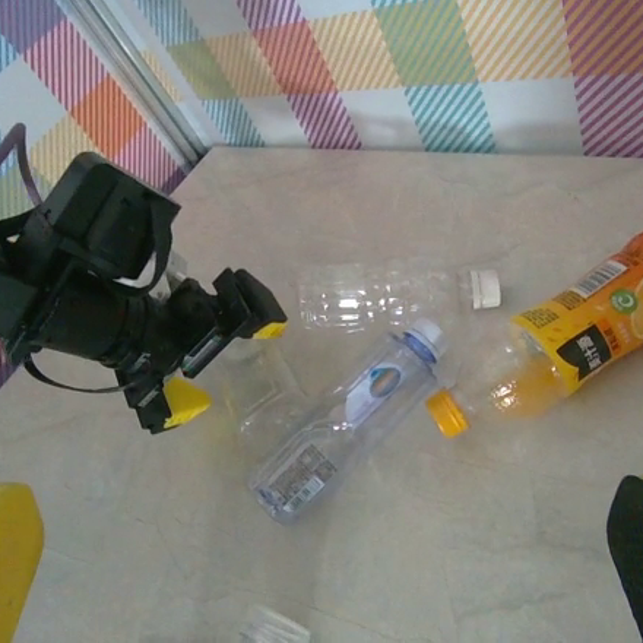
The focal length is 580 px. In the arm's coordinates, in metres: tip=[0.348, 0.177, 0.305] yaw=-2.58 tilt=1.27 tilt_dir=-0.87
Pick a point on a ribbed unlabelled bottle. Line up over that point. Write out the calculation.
Ribbed unlabelled bottle: pixel (389, 295)
Spot straight below the gripper: below the picture
Offset right in the picture: about -0.042 m
Offset up in the picture: about 0.282 m
Picture right, in the arm's axes = (cos(yaw), sin(yaw)) = (cos(-2.58), sin(-2.58)) = (-0.846, -0.533)
Picture up, in the arm's axes = (-sin(yaw), cos(yaw)) = (0.533, -0.846)
Move = offset right * picture right + offset up * picture up = -0.042 * (-0.846, -0.533) + 0.282 * (0.533, -0.846) = (0.186, -0.216) m
Goal = tip + move = (0.348, 0.177) + (0.186, -0.216) = (0.534, -0.039) m
Length of the move = sqrt(0.186^2 + (-0.216)^2) = 0.285 m
Lined up already (within 0.02 m)? 0.285 >= 0.02, so no
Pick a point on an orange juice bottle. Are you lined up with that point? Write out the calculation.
Orange juice bottle: pixel (601, 314)
Spot straight below the gripper: below the picture
Offset right in the picture: about 0.093 m
Offset up in the picture: about 0.204 m
Picture right, in the arm's axes = (cos(yaw), sin(yaw)) = (cos(-2.58), sin(-2.58)) = (-0.846, -0.533)
Picture up, in the arm's axes = (-sin(yaw), cos(yaw)) = (0.533, -0.846)
Move = offset right * picture right + offset up * picture up = 0.093 * (-0.846, -0.533) + 0.204 * (0.533, -0.846) = (0.030, -0.222) m
Goal = tip + move = (0.348, 0.177) + (0.030, -0.222) = (0.378, -0.045) m
Length of the move = sqrt(0.030^2 + (-0.222)^2) = 0.224 m
Lined up (within 0.02 m)? 0.224 >= 0.02, so no
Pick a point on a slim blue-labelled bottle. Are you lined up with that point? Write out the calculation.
Slim blue-labelled bottle: pixel (345, 424)
Spot straight below the gripper: below the picture
Offset right in the picture: about -0.101 m
Offset up in the picture: about 0.203 m
Picture right, in the arm's axes = (cos(yaw), sin(yaw)) = (cos(-2.58), sin(-2.58)) = (-0.846, -0.533)
Picture up, in the arm's axes = (-sin(yaw), cos(yaw)) = (0.533, -0.846)
Move = offset right * picture right + offset up * picture up = -0.101 * (-0.846, -0.533) + 0.203 * (0.533, -0.846) = (0.194, -0.118) m
Goal = tip + move = (0.348, 0.177) + (0.194, -0.118) = (0.542, 0.059) m
Length of the move = sqrt(0.194^2 + (-0.118)^2) = 0.227 m
Lined up (within 0.02 m)? 0.227 >= 0.02, so no
